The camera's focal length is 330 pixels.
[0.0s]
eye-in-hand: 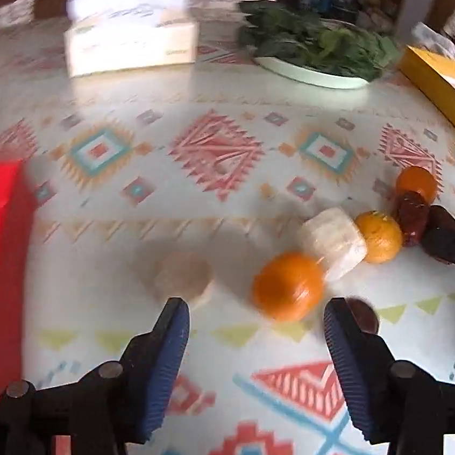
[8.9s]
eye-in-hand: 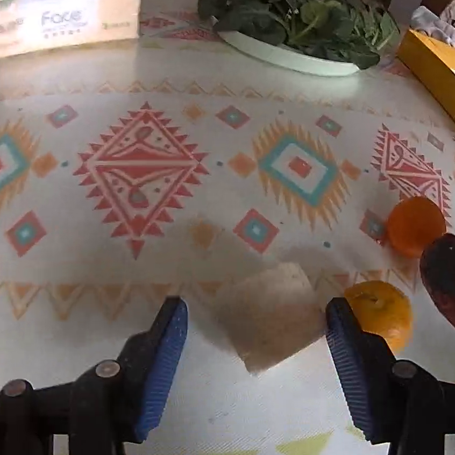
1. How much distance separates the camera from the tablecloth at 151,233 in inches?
5.8 inches
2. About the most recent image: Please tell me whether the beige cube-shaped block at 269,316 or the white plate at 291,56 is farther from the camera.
the white plate
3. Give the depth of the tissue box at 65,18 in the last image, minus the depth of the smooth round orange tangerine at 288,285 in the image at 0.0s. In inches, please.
2.1 inches
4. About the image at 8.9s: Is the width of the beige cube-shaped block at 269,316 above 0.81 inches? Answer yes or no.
yes
